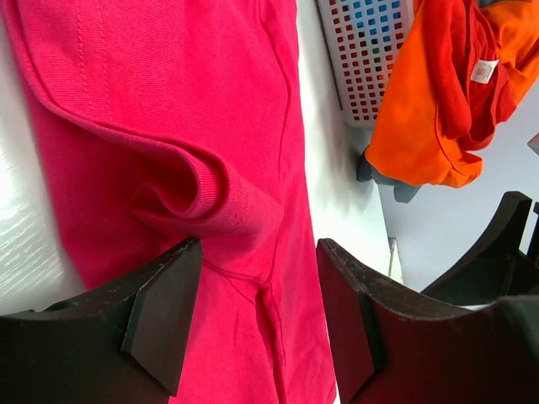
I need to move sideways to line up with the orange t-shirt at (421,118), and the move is 176 millimeters to the right.
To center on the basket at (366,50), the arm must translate right.
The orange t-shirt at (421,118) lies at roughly 371 millimeters from the camera.
